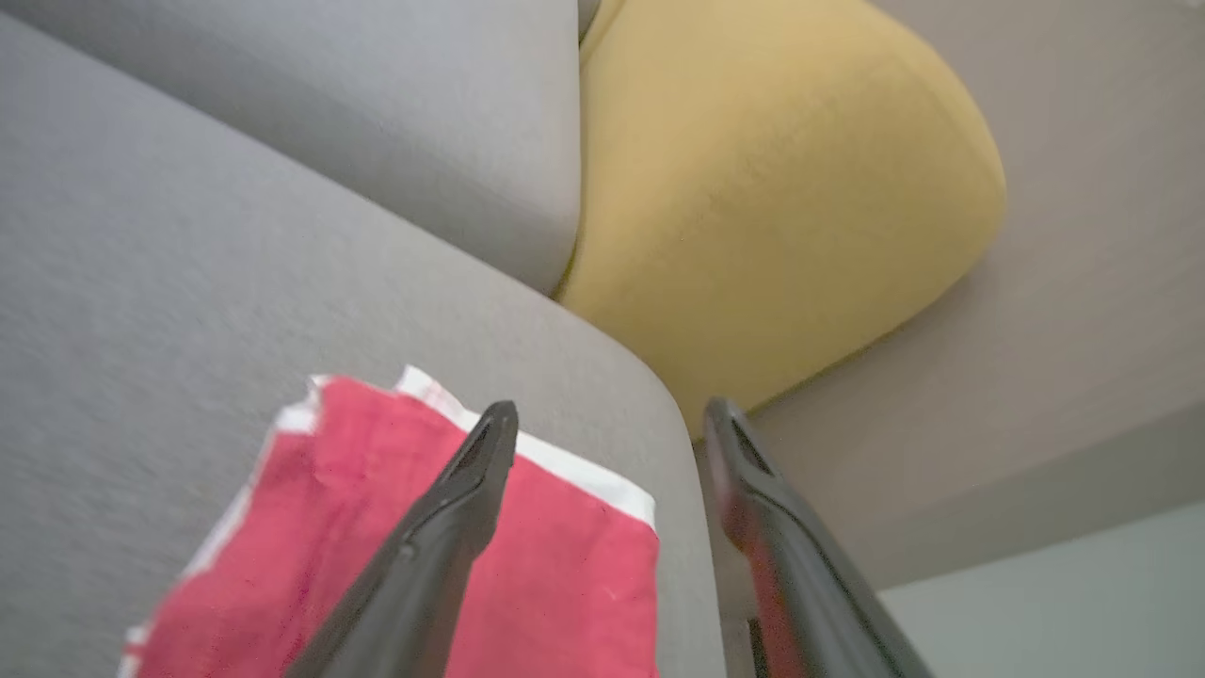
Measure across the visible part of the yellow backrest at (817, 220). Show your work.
Actual size: about 42.8 cm
Endpoints: (580, 220), (1000, 220)
Size in the image = 1000 - 580 = 420 px
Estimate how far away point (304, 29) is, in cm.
38.0
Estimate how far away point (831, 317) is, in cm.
52.3
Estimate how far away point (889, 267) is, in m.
0.468
